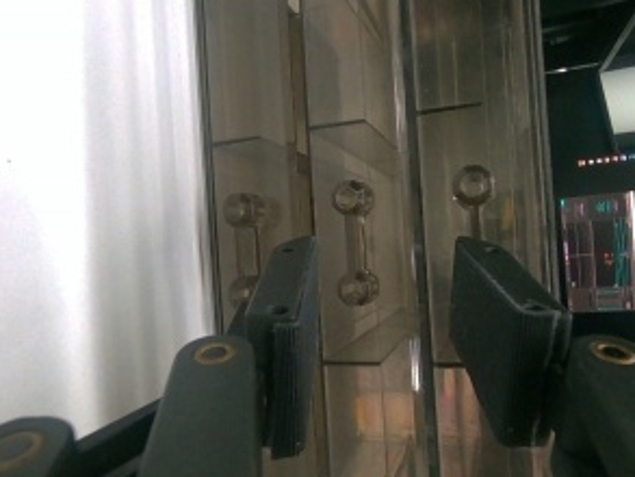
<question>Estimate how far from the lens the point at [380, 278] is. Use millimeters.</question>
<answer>135 mm</answer>
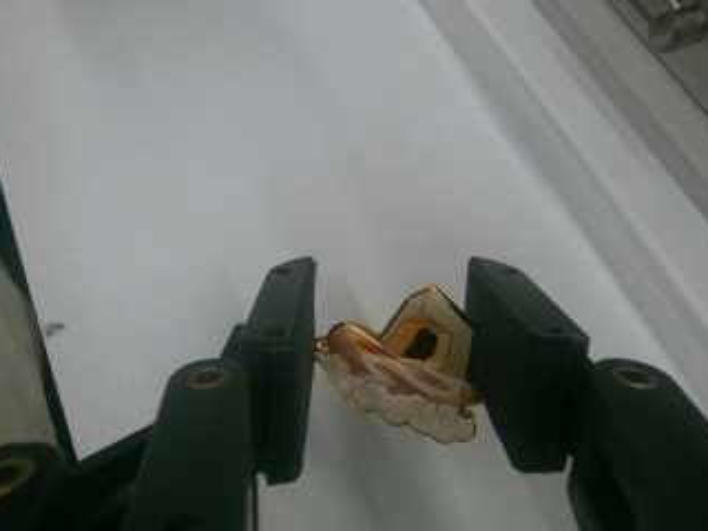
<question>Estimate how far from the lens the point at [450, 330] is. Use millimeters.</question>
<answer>85 mm</answer>
